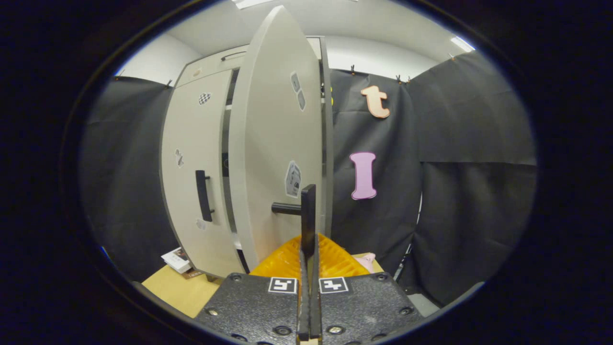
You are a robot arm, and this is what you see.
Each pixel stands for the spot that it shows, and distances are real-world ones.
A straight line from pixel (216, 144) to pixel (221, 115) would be 3.5 inches long.
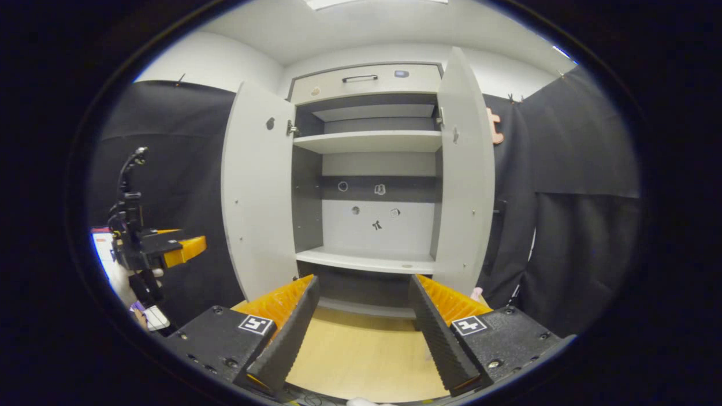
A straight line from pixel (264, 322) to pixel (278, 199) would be 19.7 inches long.
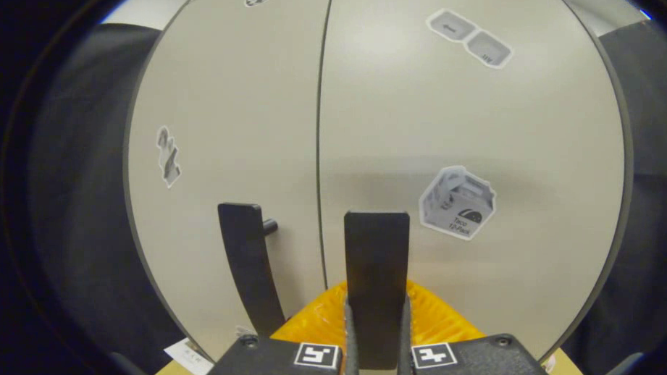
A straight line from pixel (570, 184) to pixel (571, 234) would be 1.8 inches long.
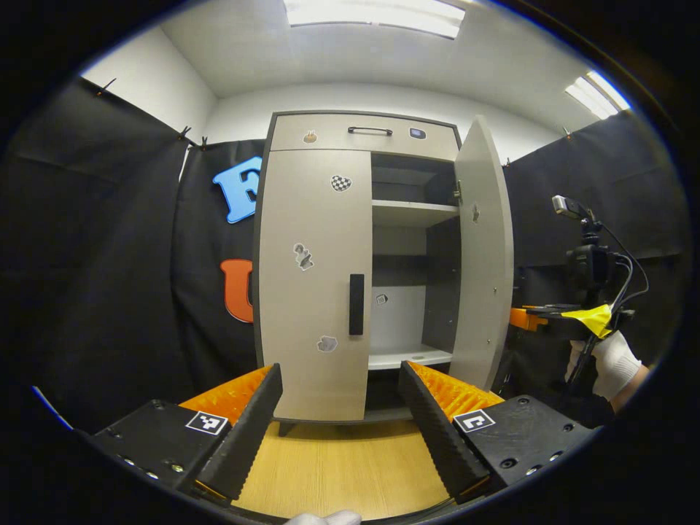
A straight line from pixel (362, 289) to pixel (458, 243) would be 11.4 inches long.
